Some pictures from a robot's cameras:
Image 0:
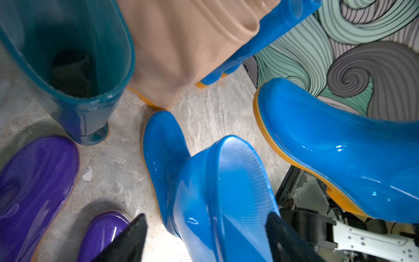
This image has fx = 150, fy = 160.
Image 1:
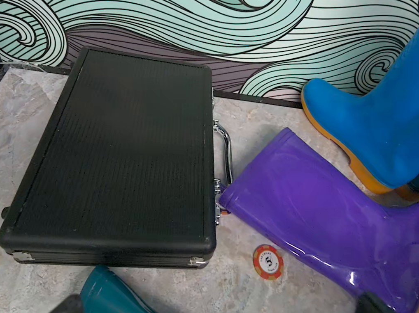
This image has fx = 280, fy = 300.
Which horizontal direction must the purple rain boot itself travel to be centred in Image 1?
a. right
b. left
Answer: b
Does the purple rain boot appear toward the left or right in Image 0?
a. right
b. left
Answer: b
